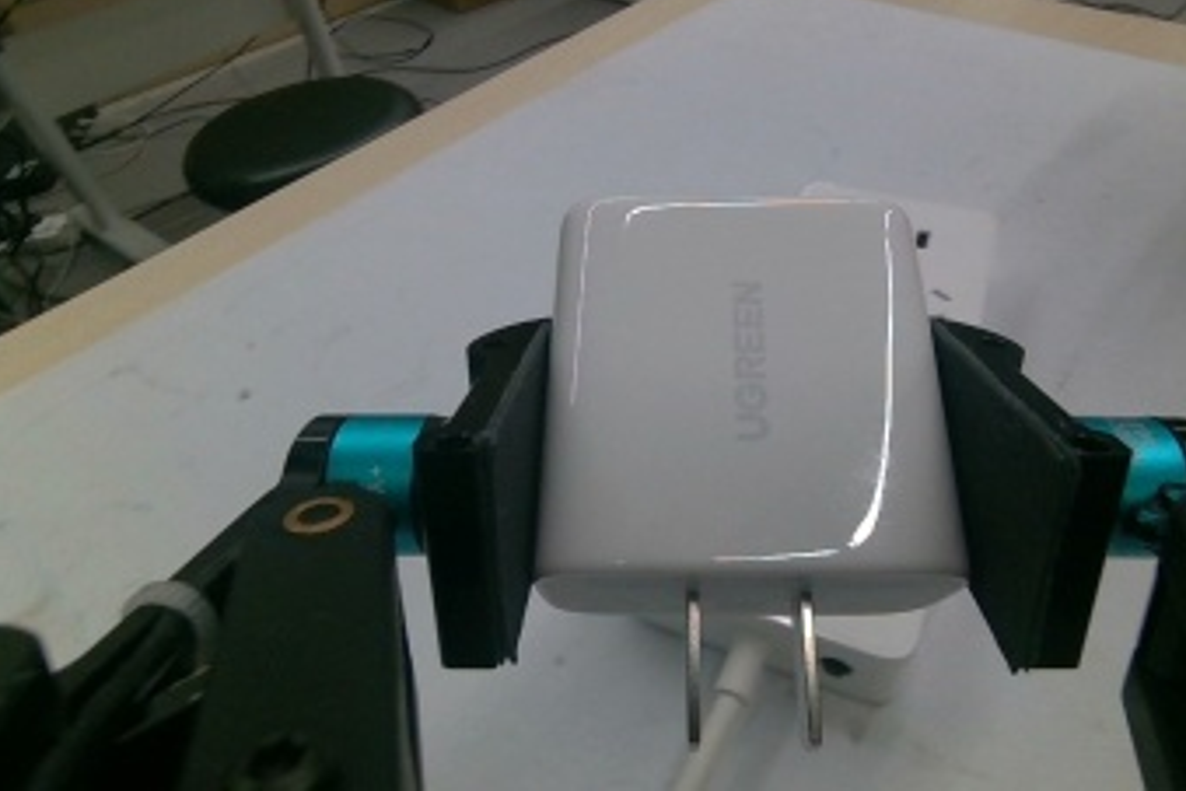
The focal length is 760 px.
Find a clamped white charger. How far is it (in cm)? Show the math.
Pixel: (753, 491)
Endpoints: (547, 472), (949, 472)
Size in the image = 949 − 547 = 402 px
Actual size ≈ 5.0 cm
Distance from the camera = focal length × actual size ÷ size in the image = 760 × 5.0 ÷ 402 = 9.5 cm
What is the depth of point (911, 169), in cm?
42.4
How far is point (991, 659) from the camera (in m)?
0.221
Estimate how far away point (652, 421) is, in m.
0.097
